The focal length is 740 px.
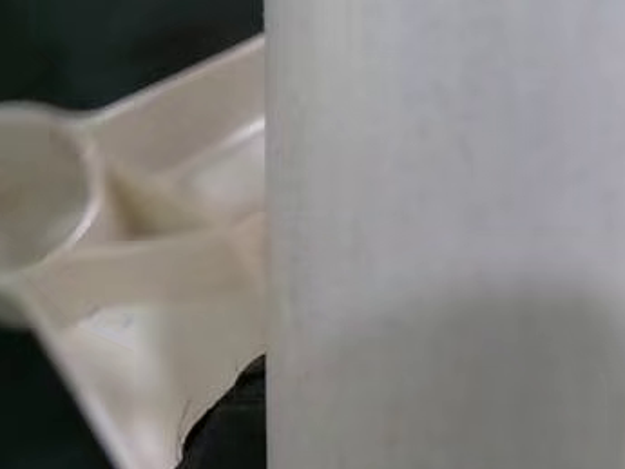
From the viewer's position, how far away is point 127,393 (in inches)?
7.86

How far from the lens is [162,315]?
0.212 meters

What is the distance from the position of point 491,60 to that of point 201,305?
6.72 inches

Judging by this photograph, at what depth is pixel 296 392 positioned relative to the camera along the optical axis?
5.8 centimetres

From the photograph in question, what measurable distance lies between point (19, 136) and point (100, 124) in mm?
25

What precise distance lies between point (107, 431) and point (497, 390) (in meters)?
0.162

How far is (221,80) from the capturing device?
256 millimetres

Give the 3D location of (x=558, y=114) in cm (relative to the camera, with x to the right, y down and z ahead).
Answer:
(1.8, -0.8, 5.1)

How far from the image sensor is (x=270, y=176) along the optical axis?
0.205ft

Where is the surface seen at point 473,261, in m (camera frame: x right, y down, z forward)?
(0.012, 0.002, 0.052)

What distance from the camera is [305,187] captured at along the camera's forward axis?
2.27 inches

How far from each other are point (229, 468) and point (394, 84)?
0.131 feet

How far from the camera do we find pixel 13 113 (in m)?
0.237

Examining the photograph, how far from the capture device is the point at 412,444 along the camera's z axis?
0.053 m

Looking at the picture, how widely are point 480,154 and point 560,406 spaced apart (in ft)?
0.064

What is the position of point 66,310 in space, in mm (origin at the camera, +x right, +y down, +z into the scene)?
(-69, 22, 209)

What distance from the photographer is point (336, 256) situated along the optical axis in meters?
0.056
